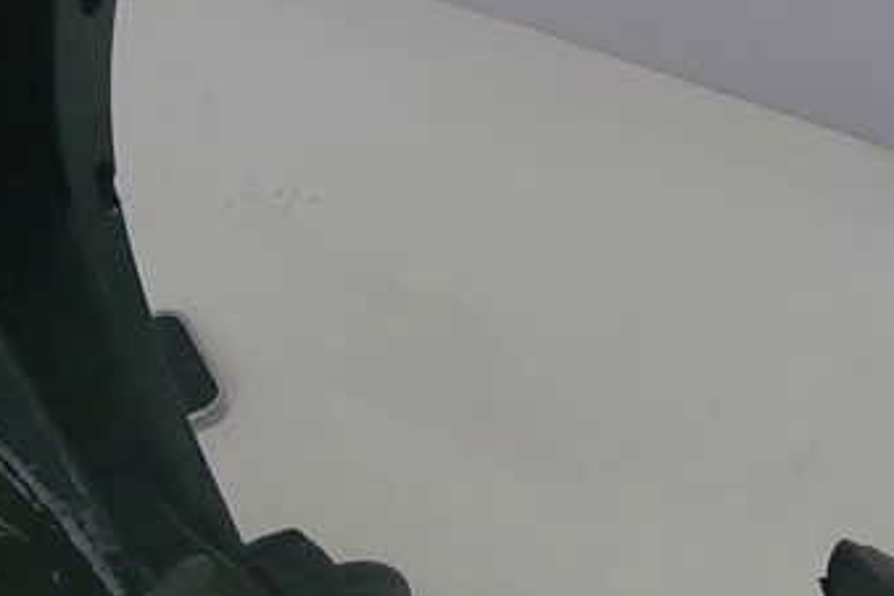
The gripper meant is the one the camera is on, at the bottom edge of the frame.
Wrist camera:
How far away does the phone sit from the point where this was shot?
Options: 26.0 cm | 48.8 cm | 91.5 cm
Answer: 48.8 cm
The phone is on the left or the right of the end effector?
Options: right | left
Answer: left
